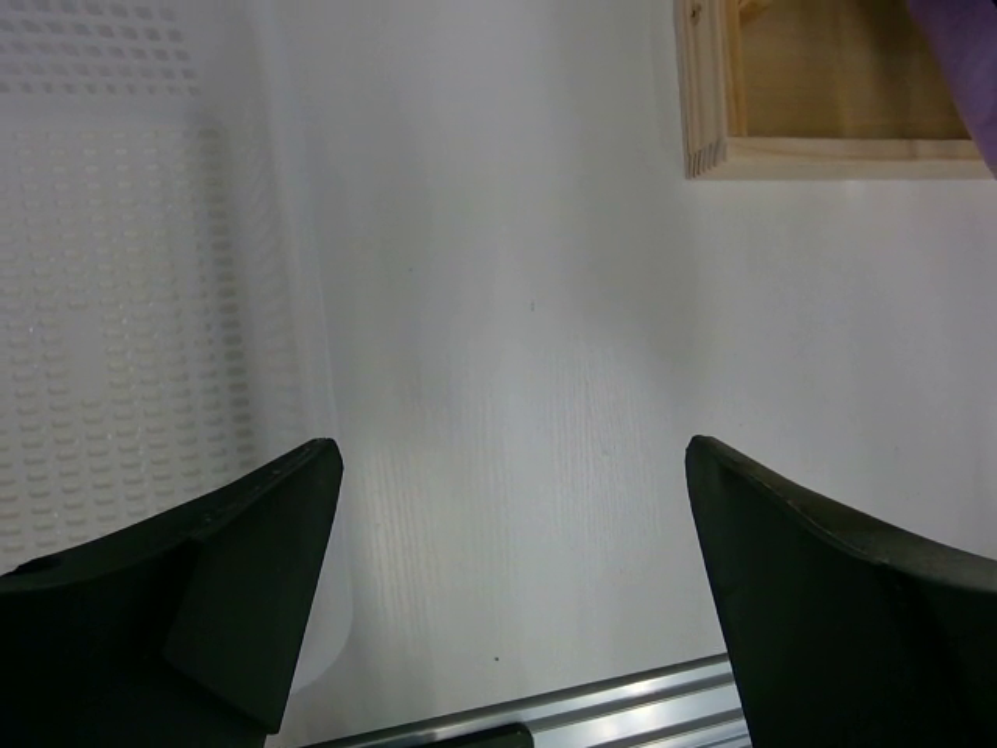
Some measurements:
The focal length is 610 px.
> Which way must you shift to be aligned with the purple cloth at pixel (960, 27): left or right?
Right
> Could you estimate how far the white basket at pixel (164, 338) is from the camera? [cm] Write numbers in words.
Thirty-six centimetres
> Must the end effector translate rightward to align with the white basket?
Nope
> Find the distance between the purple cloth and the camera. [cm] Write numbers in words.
Thirty-eight centimetres
